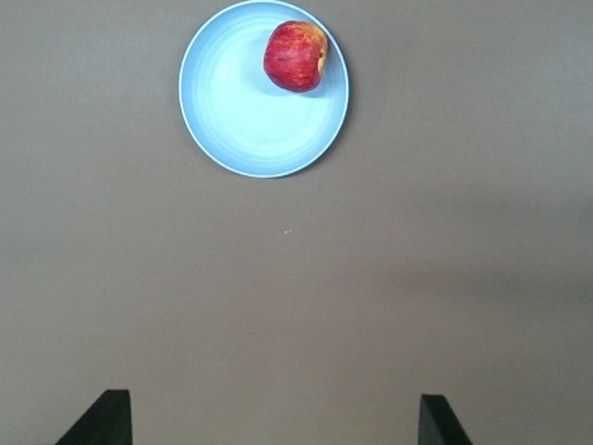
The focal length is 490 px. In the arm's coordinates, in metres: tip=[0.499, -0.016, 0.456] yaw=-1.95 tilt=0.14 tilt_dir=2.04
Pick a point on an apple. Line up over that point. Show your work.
Apple: at (295, 54)
Going straight down, the gripper lands at: (331, 217)
Error right in the image ~ -0.033 m
Error up in the image ~ 0.182 m
Image right, in the arm's axes = (cos(yaw), sin(yaw)) = (cos(-1.95), sin(-1.95)) = (-0.370, -0.929)
Image up, in the arm's axes = (-sin(yaw), cos(yaw)) = (0.929, -0.370)
Move = error right * image right + error up * image up = -0.033 * (-0.370, -0.929) + 0.182 * (0.929, -0.370) = (0.181, -0.037) m
New position = tip + move = (0.499, -0.016) + (0.181, -0.037) = (0.680, -0.053) m
Length of the move = sqrt(0.181**2 + (-0.037)**2) = 0.185 m
Already lined up (within 0.02 m)? 0.185 >= 0.02, so no
